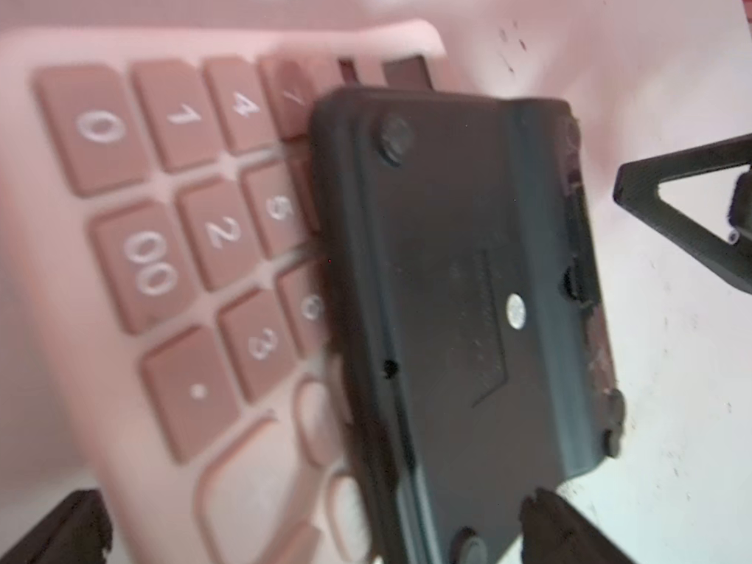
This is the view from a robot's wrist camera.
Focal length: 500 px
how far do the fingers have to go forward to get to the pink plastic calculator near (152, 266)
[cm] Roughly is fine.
1 cm.

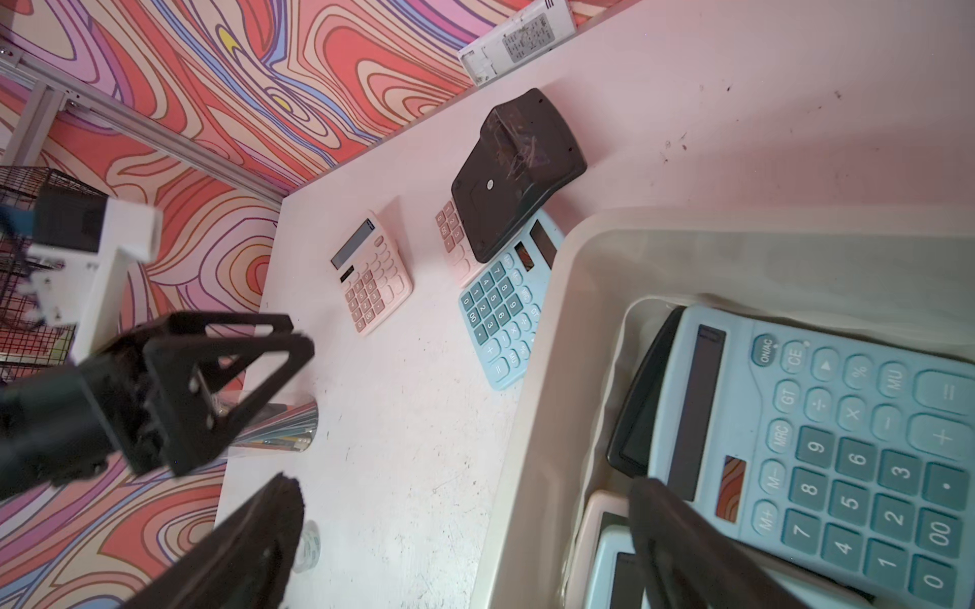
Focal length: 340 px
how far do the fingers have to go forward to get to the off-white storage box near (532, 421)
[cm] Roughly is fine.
7 cm.

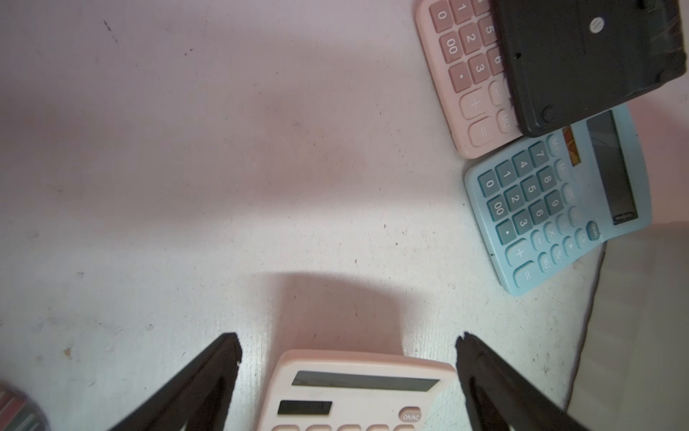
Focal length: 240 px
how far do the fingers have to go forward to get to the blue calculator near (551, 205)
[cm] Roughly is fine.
13 cm.

